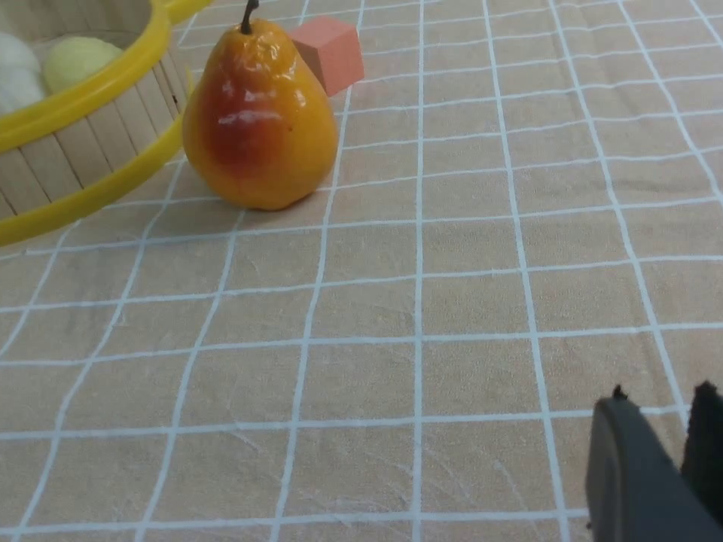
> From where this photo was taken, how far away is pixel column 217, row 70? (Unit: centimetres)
32.1 cm.
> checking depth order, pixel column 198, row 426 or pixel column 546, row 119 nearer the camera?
Pixel column 198, row 426.
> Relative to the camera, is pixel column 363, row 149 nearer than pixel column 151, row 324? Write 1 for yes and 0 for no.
0
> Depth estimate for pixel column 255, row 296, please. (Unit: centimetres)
32.0 cm.
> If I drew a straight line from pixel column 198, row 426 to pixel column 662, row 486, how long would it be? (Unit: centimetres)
21.4 cm.
